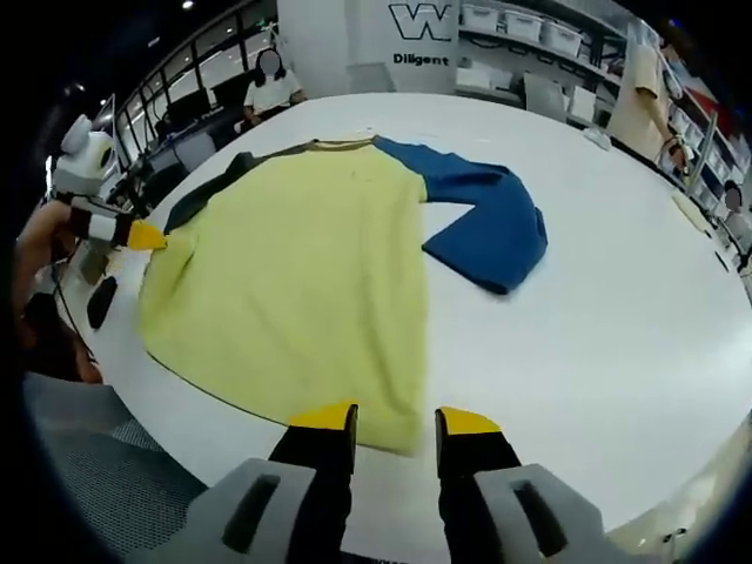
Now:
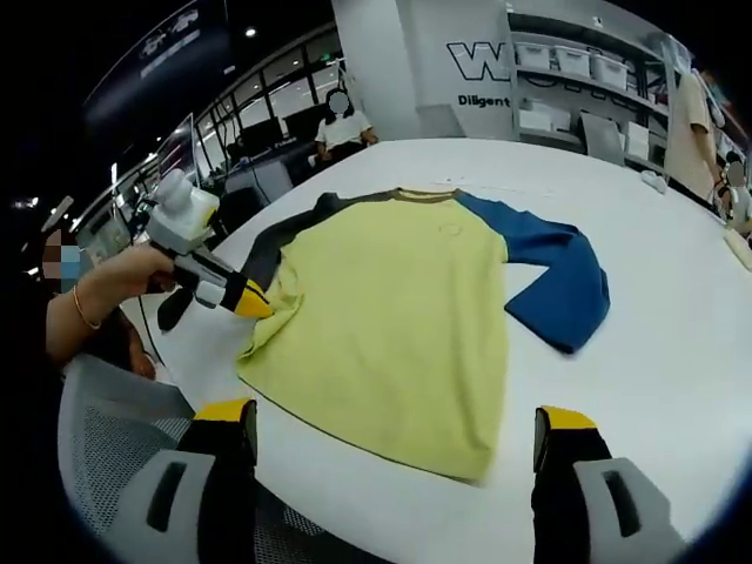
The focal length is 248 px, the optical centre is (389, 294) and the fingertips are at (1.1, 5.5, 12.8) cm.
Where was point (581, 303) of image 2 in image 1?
[512, 241]
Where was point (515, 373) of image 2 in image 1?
[437, 319]
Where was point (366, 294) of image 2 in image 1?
[269, 248]
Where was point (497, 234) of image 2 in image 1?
[416, 174]
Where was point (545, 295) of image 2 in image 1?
[470, 233]
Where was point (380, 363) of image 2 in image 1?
[283, 322]
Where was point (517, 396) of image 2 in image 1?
[442, 346]
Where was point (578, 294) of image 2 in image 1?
[509, 231]
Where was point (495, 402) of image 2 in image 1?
[414, 358]
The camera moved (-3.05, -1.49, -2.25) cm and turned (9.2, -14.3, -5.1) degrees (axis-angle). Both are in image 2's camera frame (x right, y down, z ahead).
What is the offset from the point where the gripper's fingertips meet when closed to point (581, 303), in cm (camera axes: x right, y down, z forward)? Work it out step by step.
In image 1: (512, 241)
Lens distortion: too large to triangulate
Depth by eye ≈ 20.1 cm
Right of the camera ≈ 19.8 cm
Down from the camera ≈ 1.0 cm
Offset = (right, down, depth) - fingertips = (19.8, 1.0, 20.1) - (1.1, 5.5, 12.8) = (18.7, -4.5, 7.3) cm
If I closed now, would that point be between the fingertips? no
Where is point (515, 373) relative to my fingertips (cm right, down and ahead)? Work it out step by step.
In image 1: (437, 319)
Lens distortion: too large to triangulate
Depth by eye ≈ 17.9 cm
Right of the camera ≈ 10.4 cm
Down from the camera ≈ 6.5 cm
Offset = (right, down, depth) - fingertips = (10.4, 6.5, 17.9) - (1.1, 5.5, 12.8) = (9.3, 1.0, 5.1) cm
If I closed now, would that point be between the fingertips? no
